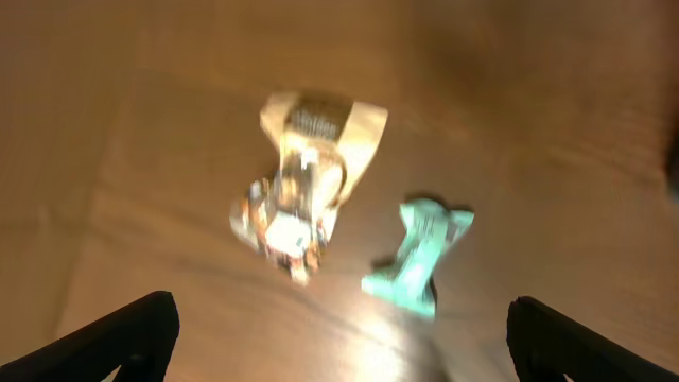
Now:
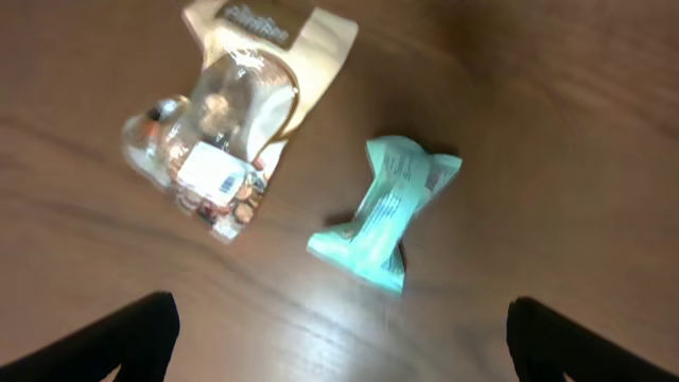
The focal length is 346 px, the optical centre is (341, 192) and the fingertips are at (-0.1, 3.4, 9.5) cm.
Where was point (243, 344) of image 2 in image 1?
[317, 359]
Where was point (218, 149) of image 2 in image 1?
[291, 215]
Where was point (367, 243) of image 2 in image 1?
[404, 284]
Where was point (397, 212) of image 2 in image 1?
[424, 261]
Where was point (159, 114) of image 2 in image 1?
[251, 195]
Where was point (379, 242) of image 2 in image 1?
[413, 283]
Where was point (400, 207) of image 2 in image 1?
[427, 255]
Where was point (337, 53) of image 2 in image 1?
[374, 136]
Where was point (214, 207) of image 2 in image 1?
[291, 259]
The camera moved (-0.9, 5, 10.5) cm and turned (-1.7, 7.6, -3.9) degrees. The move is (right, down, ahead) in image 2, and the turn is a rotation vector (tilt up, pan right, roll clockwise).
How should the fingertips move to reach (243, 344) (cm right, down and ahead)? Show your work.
Same point in image 1: (317, 359)
Lens distortion: small
Corrected for the turn = (317, 359) rotated by (1.7, -7.6, 3.9) degrees = (260, 346)
Shift in x = 260 - 243 = 17 px
Pixels from centre = 260 - 341 = -81 px
Depth = (focal length * move right - pixels from centre * move ahead) / shift = (346 * (-0.9) - (-81) * 10.5) / 17 = (-311.4 - (-850.5)) / 17 = 539.1 / 17 = 31.7 cm
Right of the camera ~ -9.1 cm
Down from the camera ~ 14.1 cm
Offset = (right, down, depth) - fingertips = (-9.1, 14.1, 31.7) - (-0.1, 3.4, 9.5) = (-9.0, 10.7, 22.2) cm
Between the fingers? no
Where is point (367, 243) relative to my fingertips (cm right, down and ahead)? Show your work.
Same point in image 1: (404, 284)
Lens distortion: small
Corrected for the turn = (404, 284) rotated by (1.7, -7.6, 3.9) degrees = (351, 274)
Shift in y = 274 - 243 = 31 px
Pixels from centre = 274 - 192 = 82 px
Depth = (focal length * move down - pixels from centre * move ahead) / shift = (346 * 5 - 82 * 10.5) / 31 = (1730 - 861) / 31 = 869 / 31 = 28.0 cm
Right of the camera = (x - centre x) * depth / focal length = (367 - 341) * 28.0 / 346 = 2.1 cm
Down from the camera = (y - centre y) * depth / focal length = (243 - 192) * 28.0 / 346 = 4.1 cm
Offset = (right, down, depth) - fingertips = (2.1, 4.1, 28.0) - (-0.1, 3.4, 9.5) = (2.2, 0.7, 18.5) cm
Between the fingers? no
